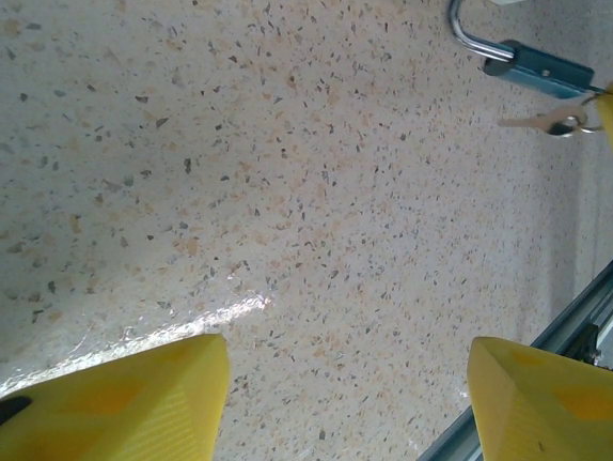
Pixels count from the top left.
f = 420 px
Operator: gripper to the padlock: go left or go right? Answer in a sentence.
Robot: Aligning the TCP with the padlock requires a shift to the right.
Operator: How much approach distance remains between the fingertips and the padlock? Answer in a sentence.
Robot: The approach-axis offset between the TCP and the padlock is 2.2 inches.
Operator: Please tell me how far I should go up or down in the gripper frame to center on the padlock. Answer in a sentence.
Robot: In gripper coordinates, the vertical delta from the gripper's pointing axis to the padlock is 2.2 inches up.
